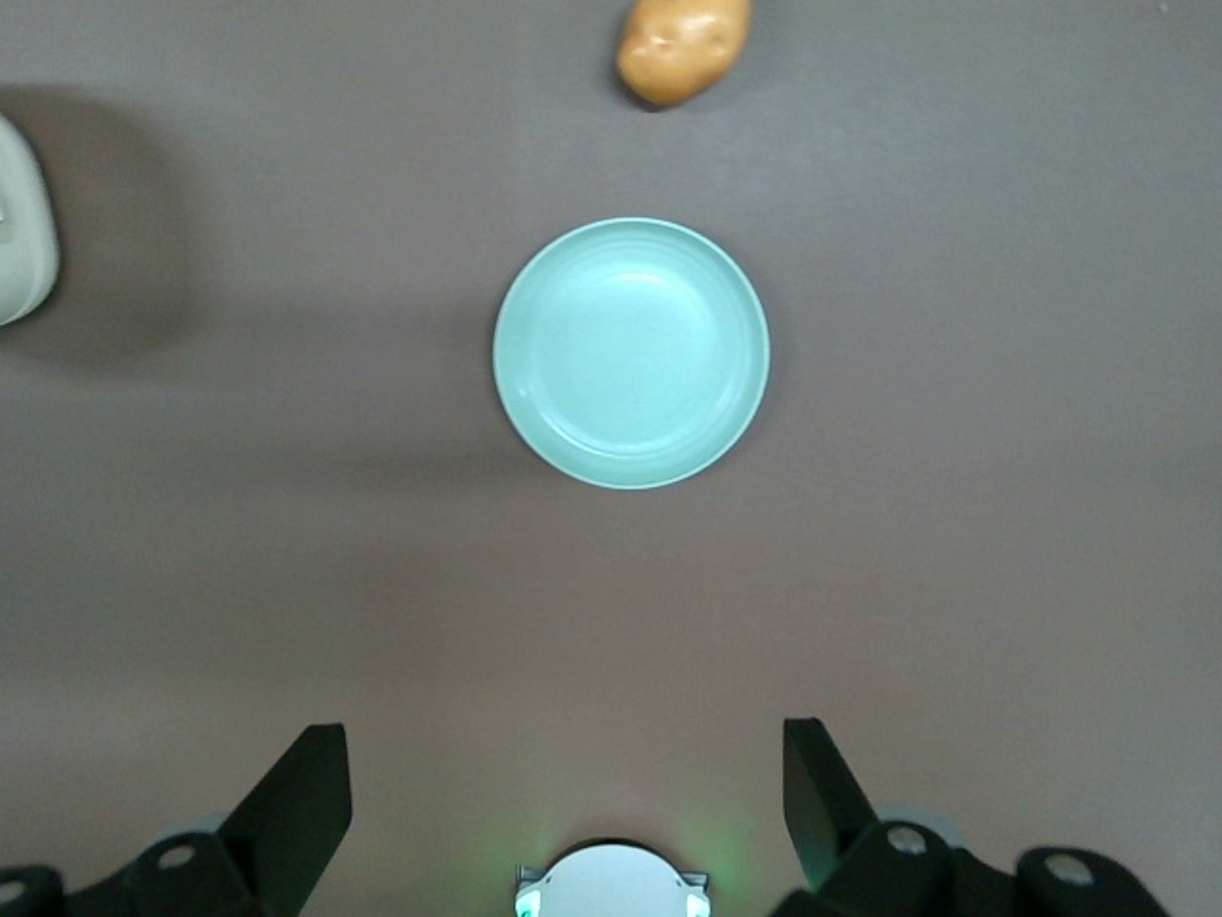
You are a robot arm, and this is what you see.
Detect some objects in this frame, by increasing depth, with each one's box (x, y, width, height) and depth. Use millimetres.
- brown potato: [617, 0, 135, 107]; 445 mm
- white plastic object: [0, 117, 59, 208]; 488 mm
- turquoise plate: [493, 218, 276, 271]; 535 mm

